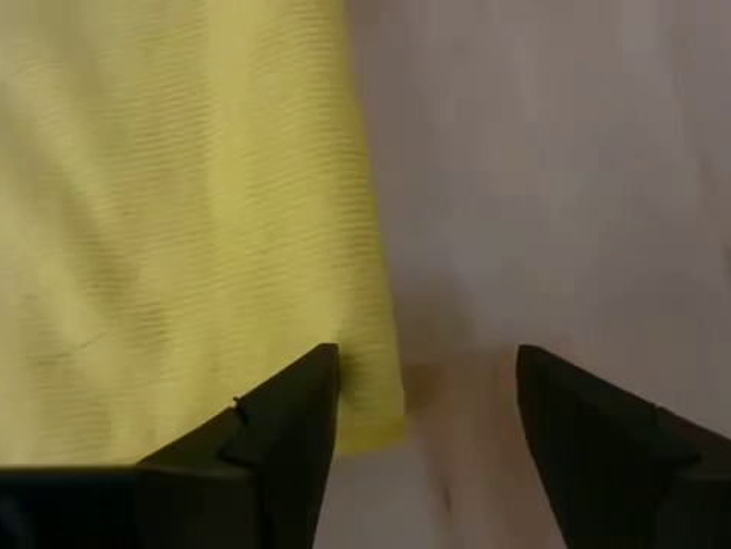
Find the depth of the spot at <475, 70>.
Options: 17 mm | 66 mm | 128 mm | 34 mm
128 mm
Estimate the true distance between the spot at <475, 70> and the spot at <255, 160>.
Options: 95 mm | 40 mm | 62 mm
62 mm
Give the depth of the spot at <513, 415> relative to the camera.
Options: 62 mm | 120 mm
120 mm
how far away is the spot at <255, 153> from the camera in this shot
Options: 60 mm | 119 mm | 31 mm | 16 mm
119 mm
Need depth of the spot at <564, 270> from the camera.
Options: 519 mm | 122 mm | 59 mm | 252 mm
122 mm
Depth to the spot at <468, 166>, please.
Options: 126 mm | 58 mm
126 mm
